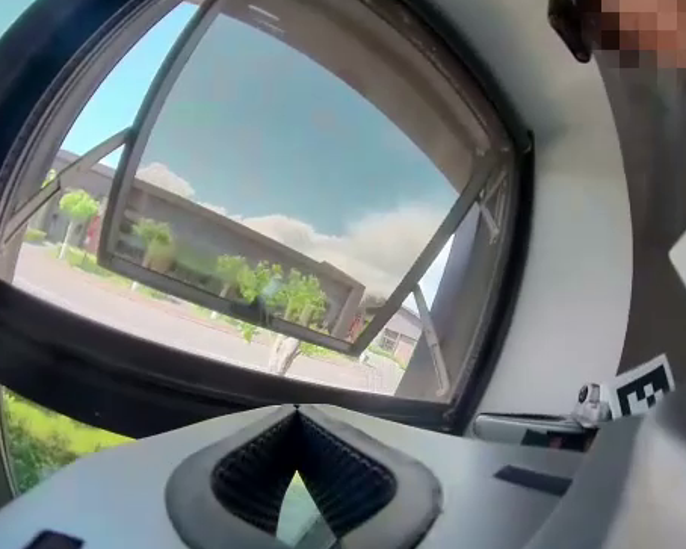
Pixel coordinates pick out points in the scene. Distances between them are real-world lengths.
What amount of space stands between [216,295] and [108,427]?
38.7cm

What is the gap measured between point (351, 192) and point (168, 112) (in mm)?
414

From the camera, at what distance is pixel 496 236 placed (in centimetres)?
54.6

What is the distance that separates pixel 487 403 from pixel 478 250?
14.53 inches

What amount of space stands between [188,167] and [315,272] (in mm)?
374

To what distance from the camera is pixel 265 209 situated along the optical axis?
18.35 inches

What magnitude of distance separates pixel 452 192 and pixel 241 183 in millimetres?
557

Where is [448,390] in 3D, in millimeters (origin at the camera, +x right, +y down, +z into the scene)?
(248, 257, 478)

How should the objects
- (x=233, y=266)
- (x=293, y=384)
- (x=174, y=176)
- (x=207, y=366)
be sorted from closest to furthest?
(x=207, y=366), (x=293, y=384), (x=174, y=176), (x=233, y=266)

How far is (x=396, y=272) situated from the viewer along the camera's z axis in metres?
0.67

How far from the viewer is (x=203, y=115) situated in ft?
1.11

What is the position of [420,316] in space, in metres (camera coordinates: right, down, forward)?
(0.222, 0.117, 0.645)

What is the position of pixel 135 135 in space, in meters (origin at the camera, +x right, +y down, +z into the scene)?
(-0.366, -0.275, 0.285)

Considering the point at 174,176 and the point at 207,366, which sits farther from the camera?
the point at 174,176

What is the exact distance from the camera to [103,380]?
135 mm

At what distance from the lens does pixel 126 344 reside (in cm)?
16.1

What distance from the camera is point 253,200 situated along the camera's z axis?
1.468 ft

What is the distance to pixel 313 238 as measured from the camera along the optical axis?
537 mm

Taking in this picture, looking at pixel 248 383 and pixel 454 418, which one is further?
pixel 454 418

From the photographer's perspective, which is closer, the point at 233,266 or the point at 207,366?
the point at 207,366

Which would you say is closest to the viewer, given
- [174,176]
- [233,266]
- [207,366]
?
[207,366]

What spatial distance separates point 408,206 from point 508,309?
34.4cm

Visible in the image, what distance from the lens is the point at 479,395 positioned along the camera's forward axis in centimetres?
45.9
